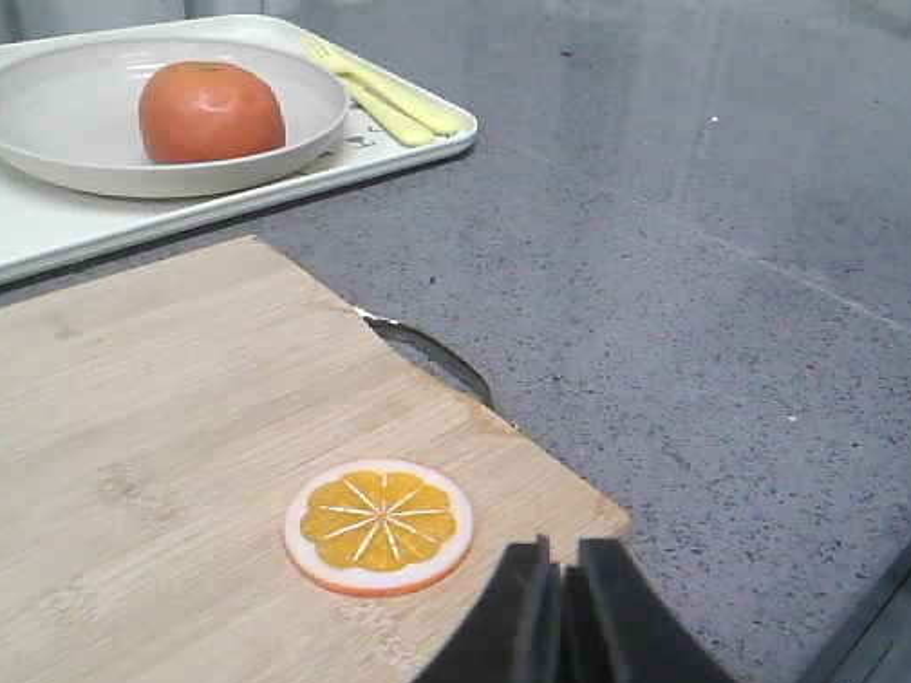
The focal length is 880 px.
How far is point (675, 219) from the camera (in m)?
0.517
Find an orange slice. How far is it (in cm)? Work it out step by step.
Pixel: (382, 524)
Endpoints: (284, 527), (472, 527)
Span in the image = 472 − 284 = 188 px
Physical span ≈ 5.8 cm
Depth = focal length × physical span / span in the image = 880 × 5.8 / 188 = 27.1 cm
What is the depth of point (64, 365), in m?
0.331
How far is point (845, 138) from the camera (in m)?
0.651
